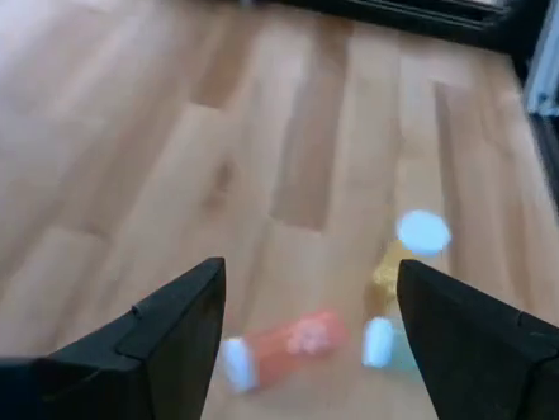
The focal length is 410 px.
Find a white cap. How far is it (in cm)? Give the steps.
Pixel: (238, 363)
Edges: (232, 339), (245, 391)
Apparent size = √((245 - 232)² + (391 - 339)²) = 54 px
Physical size ≈ 2.8 cm
Depth = focal length × physical size / apparent size = 410 × 2.8 / 54 = 21.3 cm
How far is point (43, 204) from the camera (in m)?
0.271
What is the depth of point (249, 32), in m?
0.431
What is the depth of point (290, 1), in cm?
46.9
